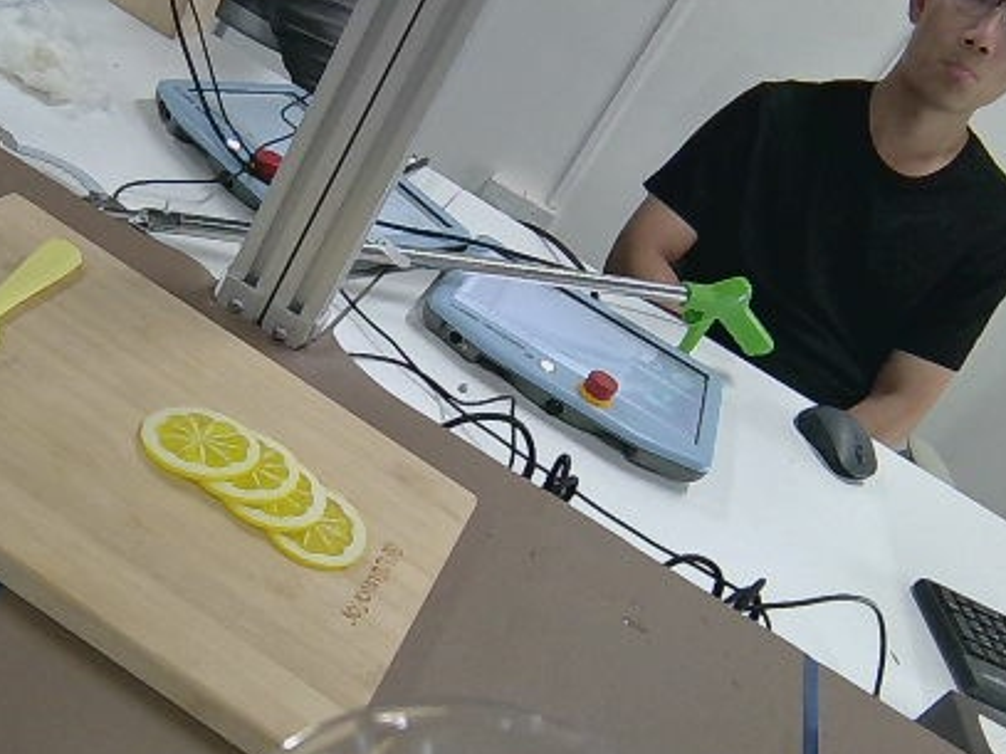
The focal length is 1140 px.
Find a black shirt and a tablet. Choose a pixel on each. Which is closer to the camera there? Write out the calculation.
Black shirt: pixel (868, 260), depth ~ 156.0 cm
Tablet: pixel (537, 334), depth ~ 107.8 cm
Depths: 107.8 < 156.0
Closer: tablet
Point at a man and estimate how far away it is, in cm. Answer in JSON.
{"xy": [856, 199], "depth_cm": 155.2}
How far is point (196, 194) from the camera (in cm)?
104.0
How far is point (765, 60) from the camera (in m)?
2.33
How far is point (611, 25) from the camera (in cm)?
238.3
